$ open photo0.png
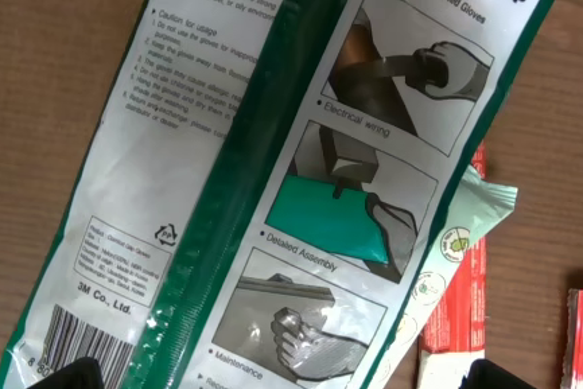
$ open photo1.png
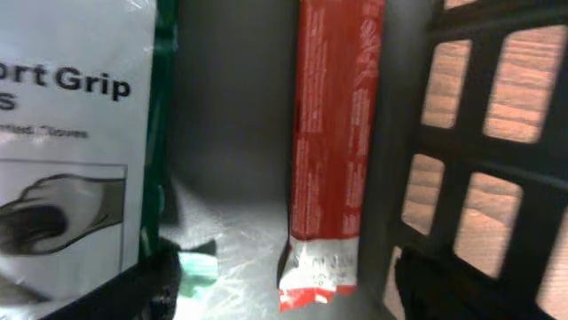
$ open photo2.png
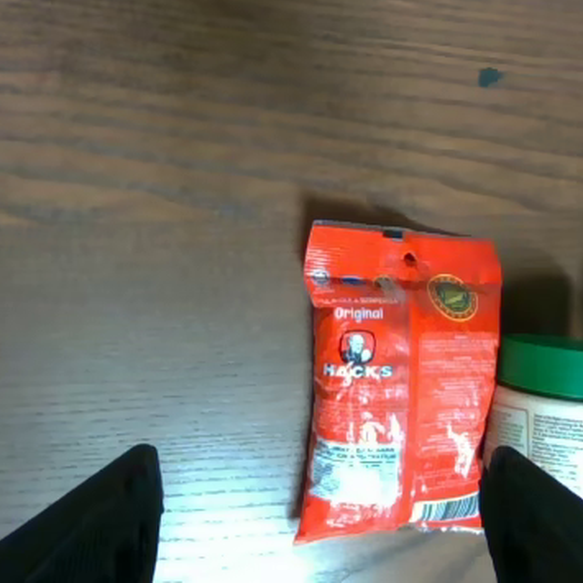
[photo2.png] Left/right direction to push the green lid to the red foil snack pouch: left.
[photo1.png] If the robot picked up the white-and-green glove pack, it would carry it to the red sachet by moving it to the right in the frame.
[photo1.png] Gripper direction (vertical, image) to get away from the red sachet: down.
